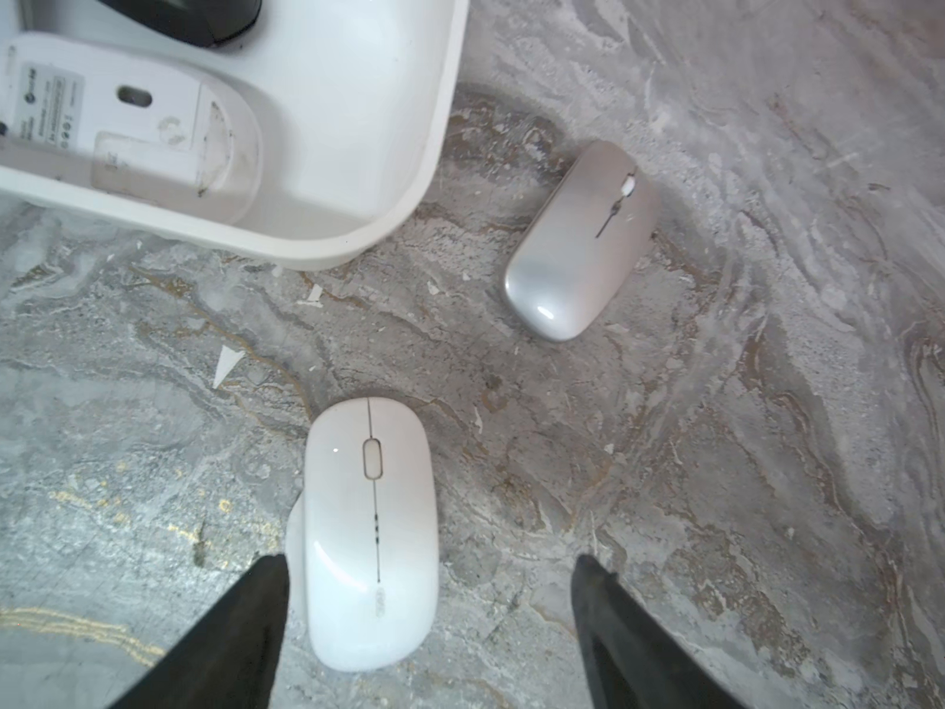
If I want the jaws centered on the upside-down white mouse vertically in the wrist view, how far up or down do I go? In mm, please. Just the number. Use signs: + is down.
-93
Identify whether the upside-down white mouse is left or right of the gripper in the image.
left
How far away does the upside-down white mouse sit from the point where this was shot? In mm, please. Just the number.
148
